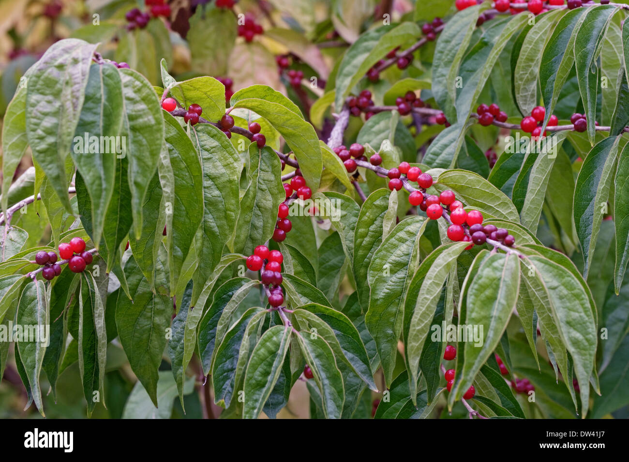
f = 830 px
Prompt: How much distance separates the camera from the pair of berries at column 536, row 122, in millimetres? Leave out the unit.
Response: 351

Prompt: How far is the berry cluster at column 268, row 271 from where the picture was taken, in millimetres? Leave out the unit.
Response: 293

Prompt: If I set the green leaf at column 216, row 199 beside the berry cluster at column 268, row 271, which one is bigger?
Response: green leaf

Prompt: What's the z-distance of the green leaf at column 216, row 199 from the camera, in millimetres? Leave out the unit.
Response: 279

